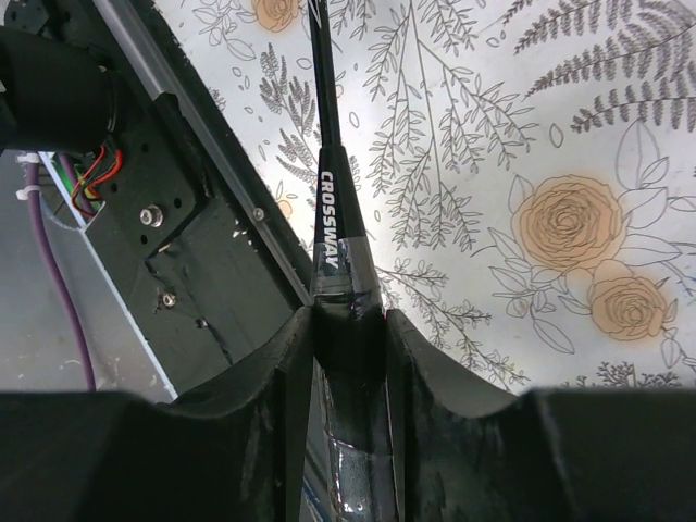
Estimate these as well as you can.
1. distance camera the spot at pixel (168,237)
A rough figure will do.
approximately 10 in
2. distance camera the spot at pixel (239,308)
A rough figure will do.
approximately 10 in
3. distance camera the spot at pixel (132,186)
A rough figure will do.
approximately 10 in
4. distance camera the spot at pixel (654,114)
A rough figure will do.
approximately 6 in
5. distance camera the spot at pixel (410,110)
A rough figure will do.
approximately 8 in
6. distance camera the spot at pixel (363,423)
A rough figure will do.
approximately 5 in
